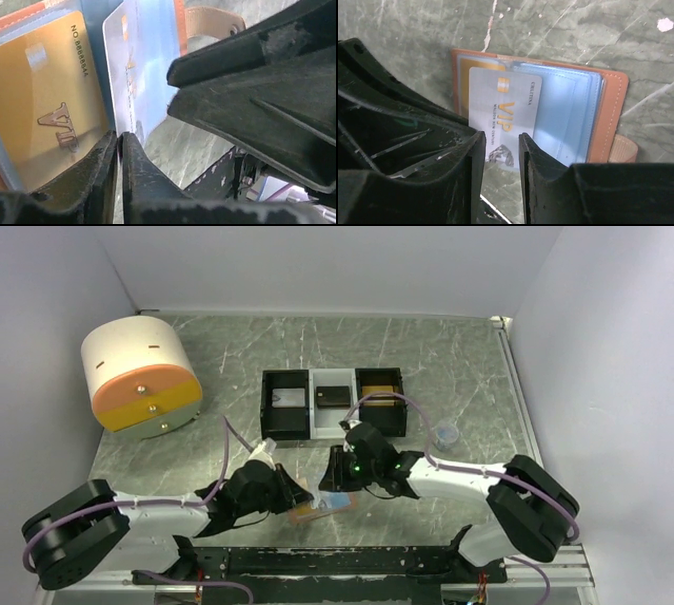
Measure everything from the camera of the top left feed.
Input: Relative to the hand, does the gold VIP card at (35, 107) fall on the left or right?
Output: left
